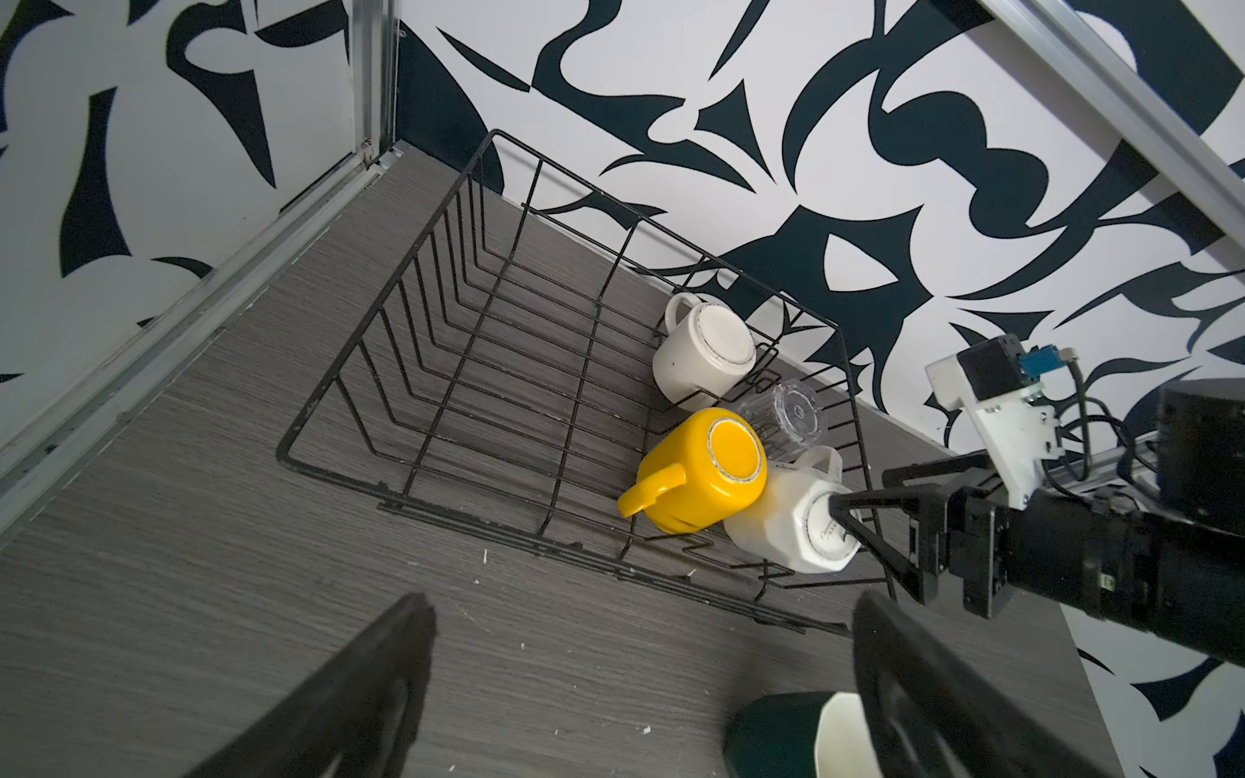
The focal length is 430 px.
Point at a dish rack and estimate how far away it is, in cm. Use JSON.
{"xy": [486, 409], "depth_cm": 39.1}
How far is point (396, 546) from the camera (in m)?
0.309
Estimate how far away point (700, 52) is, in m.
0.435
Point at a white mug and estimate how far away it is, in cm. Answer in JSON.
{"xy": [707, 354], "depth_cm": 41.6}
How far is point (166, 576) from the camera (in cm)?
25.1
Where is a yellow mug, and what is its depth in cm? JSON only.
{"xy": [702, 474], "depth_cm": 32.0}
